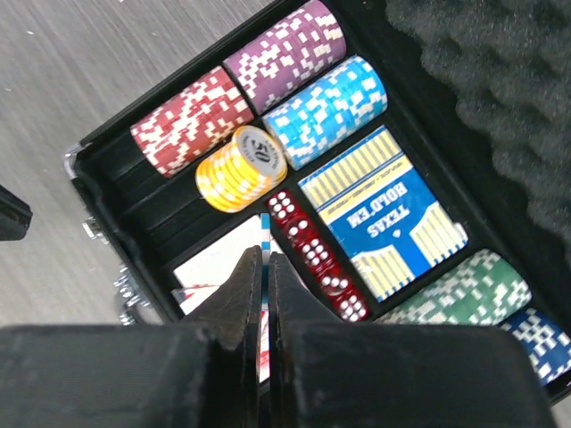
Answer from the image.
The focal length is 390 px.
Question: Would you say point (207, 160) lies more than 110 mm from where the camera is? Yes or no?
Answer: Yes.

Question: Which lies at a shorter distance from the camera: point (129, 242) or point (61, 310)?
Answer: Looks like point (129, 242).

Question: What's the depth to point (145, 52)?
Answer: Somewhere near 278 mm.

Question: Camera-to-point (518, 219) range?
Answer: Its depth is about 227 mm.

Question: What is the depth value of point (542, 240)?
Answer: 224 mm.

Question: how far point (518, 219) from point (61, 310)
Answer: Roughly 310 mm in a straight line.

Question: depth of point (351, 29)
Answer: Looks like 235 mm.

